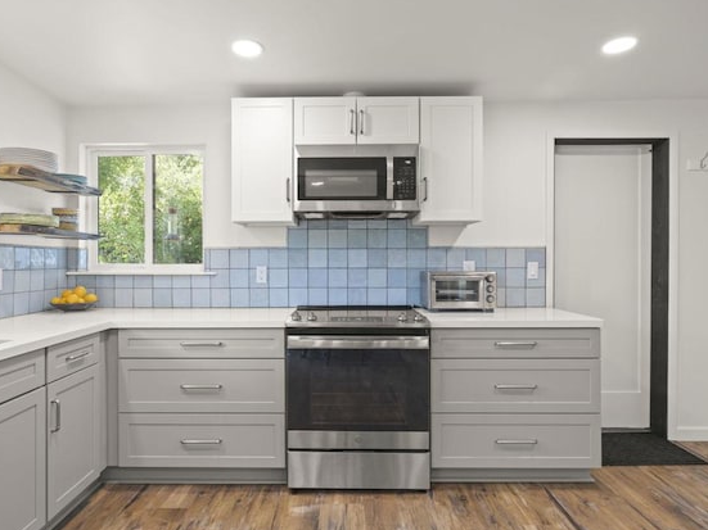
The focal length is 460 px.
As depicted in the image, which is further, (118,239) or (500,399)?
(118,239)

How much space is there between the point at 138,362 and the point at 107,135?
1.62 meters

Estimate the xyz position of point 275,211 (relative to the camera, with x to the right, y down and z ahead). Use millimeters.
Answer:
(-465, -318, 2716)

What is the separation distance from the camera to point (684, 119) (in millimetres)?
3114

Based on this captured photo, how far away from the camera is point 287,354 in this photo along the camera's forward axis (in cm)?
236

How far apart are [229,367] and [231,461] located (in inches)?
19.3

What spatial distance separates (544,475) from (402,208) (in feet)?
5.33

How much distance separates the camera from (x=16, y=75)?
2512 mm

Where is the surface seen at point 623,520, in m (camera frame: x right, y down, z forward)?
(1.22, 1.16, 2.17)

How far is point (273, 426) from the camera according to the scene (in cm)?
239

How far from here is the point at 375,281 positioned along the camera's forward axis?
3.07 m

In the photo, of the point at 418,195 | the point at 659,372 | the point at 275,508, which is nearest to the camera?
the point at 275,508

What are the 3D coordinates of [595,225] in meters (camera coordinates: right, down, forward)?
(1.63, -0.27, 3.22)

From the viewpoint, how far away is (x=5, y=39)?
2134mm

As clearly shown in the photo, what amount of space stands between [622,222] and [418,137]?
1.60 metres

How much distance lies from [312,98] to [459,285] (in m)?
1.39

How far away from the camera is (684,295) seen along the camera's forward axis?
3131mm

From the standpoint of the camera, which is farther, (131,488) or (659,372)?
(659,372)

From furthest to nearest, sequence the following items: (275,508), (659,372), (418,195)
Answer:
(659,372) → (418,195) → (275,508)

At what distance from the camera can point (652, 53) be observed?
2432 millimetres

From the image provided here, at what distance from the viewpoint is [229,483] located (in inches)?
95.9

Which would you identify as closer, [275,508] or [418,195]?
[275,508]

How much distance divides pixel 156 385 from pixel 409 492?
141 centimetres
